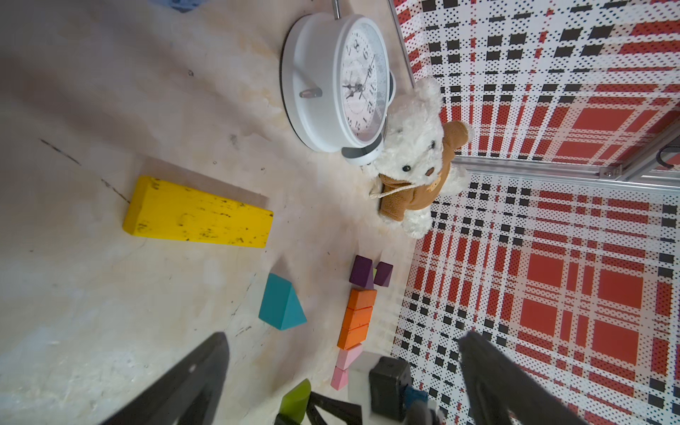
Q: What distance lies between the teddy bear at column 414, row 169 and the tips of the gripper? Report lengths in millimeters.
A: 275 mm.
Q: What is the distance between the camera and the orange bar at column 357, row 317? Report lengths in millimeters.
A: 396 mm.
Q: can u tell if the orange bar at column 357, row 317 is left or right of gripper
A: Right.
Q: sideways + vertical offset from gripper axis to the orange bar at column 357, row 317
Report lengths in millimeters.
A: Right: 24 mm / down: 239 mm.
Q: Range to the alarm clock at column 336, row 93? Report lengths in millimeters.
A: 184 mm.
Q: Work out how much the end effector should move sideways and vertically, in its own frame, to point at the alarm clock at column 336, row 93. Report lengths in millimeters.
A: Left: 5 mm / up: 80 mm.
